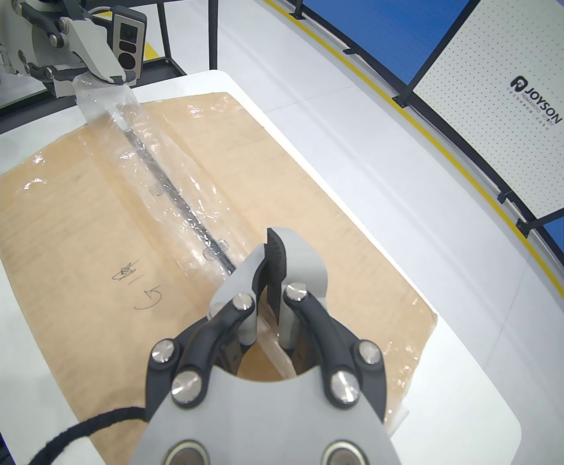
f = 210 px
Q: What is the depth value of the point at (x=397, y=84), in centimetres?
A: 168.5 cm from the camera.
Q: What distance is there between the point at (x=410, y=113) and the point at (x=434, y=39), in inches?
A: About 20.6 in, straight-line.
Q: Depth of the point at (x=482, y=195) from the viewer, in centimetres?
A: 151.8 cm or so.
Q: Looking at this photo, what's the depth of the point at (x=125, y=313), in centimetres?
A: Around 13.5 cm.
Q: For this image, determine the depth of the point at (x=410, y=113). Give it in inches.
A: Approximately 68.0 in.
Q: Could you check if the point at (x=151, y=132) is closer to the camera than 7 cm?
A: No
